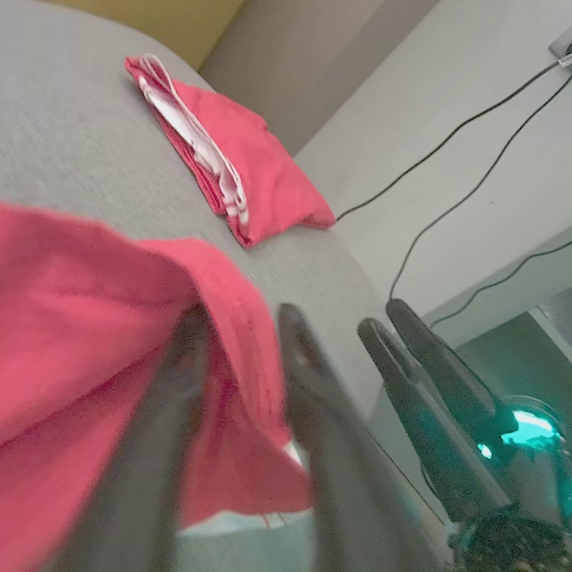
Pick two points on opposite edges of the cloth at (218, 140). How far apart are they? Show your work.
Physical span ≈ 18.1 cm
Edges: (154, 56), (286, 228)
Apparent span = sqrt((286 - 154)^2 + (228 - 56)^2) = 217 px
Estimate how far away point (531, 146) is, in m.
0.803
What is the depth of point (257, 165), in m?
0.382
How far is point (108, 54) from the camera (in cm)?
37.7
